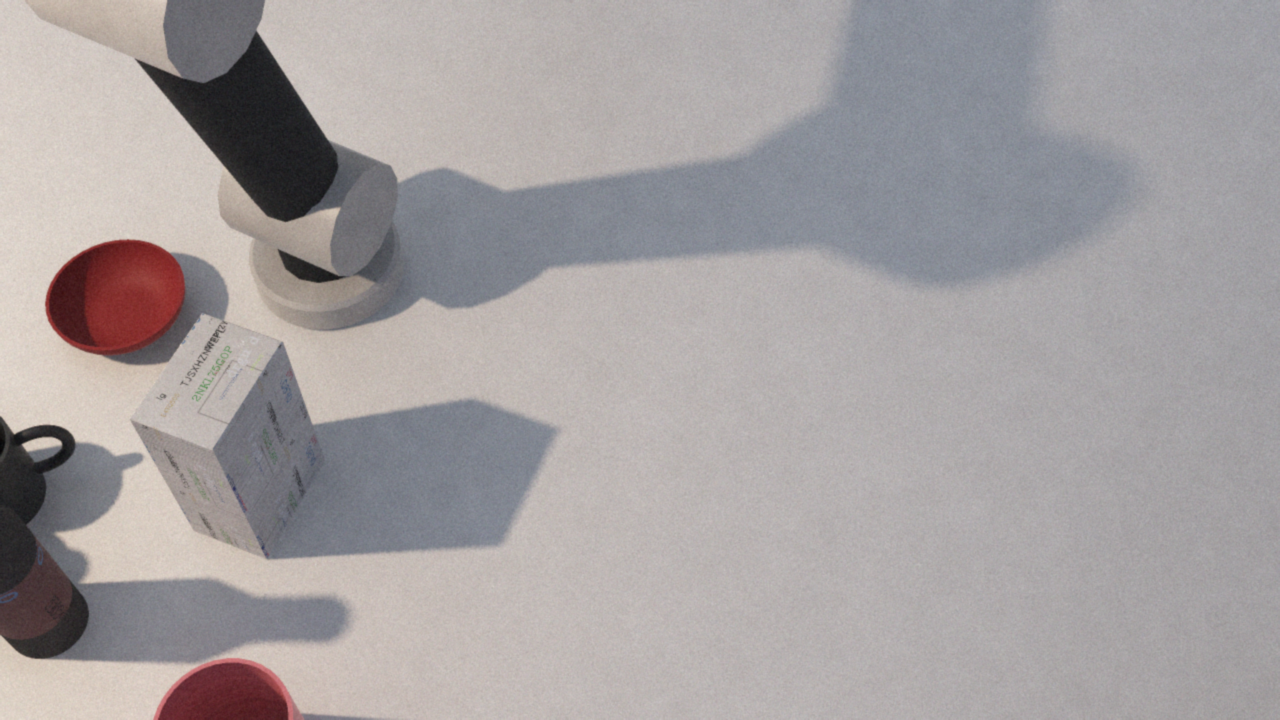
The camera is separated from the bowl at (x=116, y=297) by 47.5in.
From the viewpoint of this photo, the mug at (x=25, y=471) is 42.1in away.
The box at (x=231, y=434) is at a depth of 37.4in.
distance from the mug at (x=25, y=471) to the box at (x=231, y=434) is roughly 9.0in
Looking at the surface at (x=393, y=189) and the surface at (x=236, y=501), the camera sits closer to the surface at (x=236, y=501).
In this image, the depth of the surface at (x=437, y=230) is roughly 49.5in.
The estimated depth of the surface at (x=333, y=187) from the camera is 42.8in.
